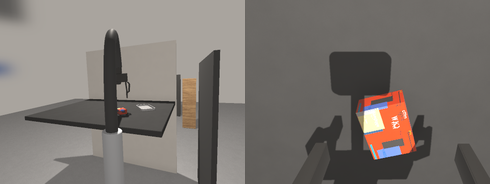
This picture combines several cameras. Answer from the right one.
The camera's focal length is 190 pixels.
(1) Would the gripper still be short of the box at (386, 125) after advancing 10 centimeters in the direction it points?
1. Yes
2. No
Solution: 2
